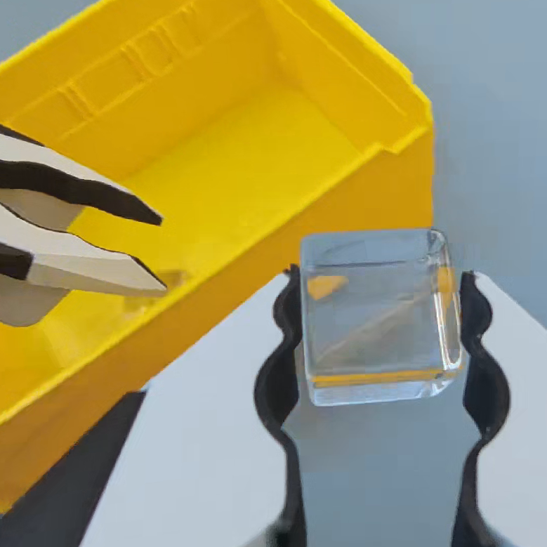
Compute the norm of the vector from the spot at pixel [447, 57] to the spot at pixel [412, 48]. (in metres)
About 0.030 m
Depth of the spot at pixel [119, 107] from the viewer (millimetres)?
About 420 mm
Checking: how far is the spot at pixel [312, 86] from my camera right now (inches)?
About 16.0 in
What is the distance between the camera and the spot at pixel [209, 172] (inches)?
About 16.9 in
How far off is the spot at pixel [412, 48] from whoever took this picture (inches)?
About 16.6 in
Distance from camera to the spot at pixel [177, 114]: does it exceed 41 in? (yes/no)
No
